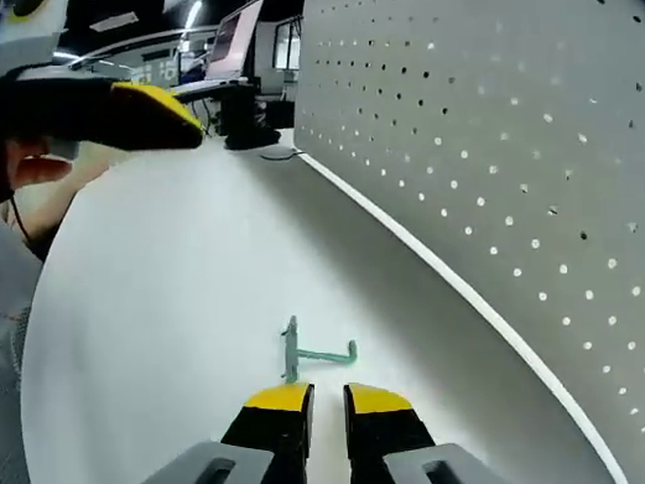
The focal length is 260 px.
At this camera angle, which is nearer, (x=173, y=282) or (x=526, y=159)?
(x=526, y=159)

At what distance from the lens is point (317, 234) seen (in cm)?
23.7

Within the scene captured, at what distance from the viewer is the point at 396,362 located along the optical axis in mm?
141

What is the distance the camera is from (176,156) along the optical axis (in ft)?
1.286

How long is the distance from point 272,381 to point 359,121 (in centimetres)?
24.9

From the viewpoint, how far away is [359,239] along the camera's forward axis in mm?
237

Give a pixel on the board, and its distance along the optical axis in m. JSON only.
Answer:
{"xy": [508, 142], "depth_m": 0.129}

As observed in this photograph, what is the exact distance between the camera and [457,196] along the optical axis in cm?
17.8

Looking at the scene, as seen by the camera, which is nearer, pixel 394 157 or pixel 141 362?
pixel 141 362

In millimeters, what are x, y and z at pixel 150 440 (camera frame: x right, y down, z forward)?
(-91, 100, 84)

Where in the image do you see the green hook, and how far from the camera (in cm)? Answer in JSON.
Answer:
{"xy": [292, 350], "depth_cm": 14.0}

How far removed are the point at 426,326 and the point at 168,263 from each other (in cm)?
20.5

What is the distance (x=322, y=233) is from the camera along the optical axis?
0.239 m

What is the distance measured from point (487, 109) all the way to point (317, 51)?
0.811 feet

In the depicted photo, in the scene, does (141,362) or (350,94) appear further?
(350,94)

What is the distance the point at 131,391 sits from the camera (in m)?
0.102

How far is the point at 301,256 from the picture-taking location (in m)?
0.211

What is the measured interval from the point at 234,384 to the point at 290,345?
0.040 m

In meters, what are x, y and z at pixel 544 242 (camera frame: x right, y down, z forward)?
(0.140, -0.003, 0.122)
